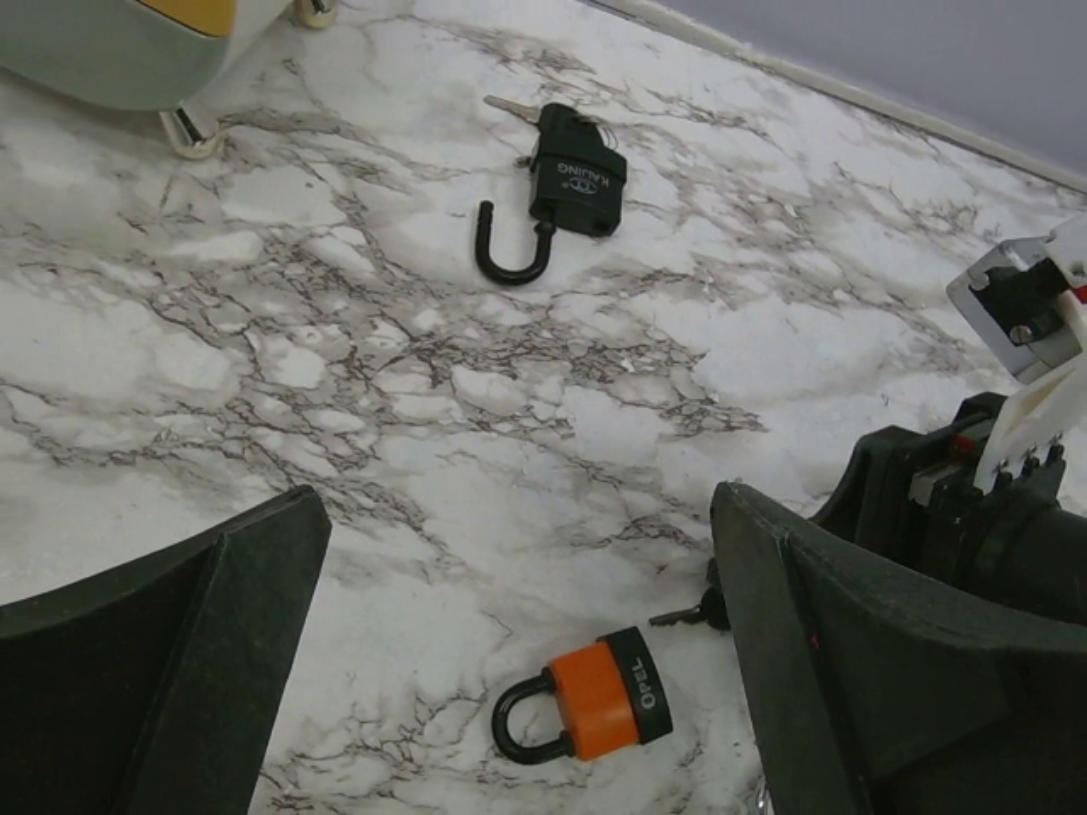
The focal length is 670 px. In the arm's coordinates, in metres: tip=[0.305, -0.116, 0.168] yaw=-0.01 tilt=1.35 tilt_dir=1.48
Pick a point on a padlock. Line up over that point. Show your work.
Padlock: pixel (605, 686)
Spot straight below the gripper: (409, 616)
Error right in the picture: about 0.079 m
Error up in the picture: about -0.028 m
Picture right, in the arm's axes = (cos(yaw), sin(yaw)) = (cos(-0.01), sin(-0.01)) = (1.000, -0.010)
Picture up, in the arm's axes = (-sin(yaw), cos(yaw)) = (0.010, 1.000)
Move = error right * picture right + error up * picture up = 0.079 * (1.000, -0.010) + (-0.028) * (0.010, 1.000) = (0.079, -0.029) m
Goal = tip + move = (0.305, -0.116) + (0.079, -0.029) = (0.384, -0.145) m
Length of the move = sqrt(0.079^2 + (-0.029)^2) = 0.084 m
Lined up before the move (within 0.02 m)? 0.084 >= 0.02, so no
